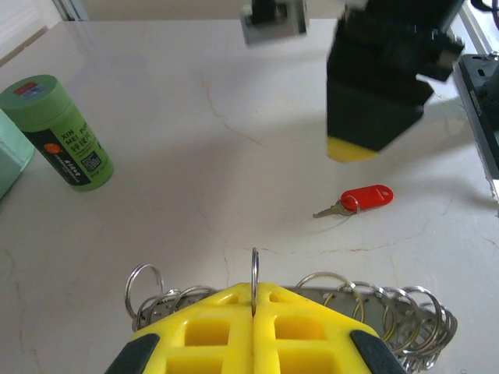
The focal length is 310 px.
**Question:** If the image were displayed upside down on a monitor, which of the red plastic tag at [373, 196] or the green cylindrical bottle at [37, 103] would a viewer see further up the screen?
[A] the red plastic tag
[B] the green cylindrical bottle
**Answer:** [A]

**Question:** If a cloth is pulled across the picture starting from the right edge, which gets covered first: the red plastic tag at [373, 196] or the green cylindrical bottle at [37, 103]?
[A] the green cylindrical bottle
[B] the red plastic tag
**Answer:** [B]

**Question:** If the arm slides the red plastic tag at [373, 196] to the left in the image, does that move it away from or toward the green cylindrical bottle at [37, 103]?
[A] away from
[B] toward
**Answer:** [B]

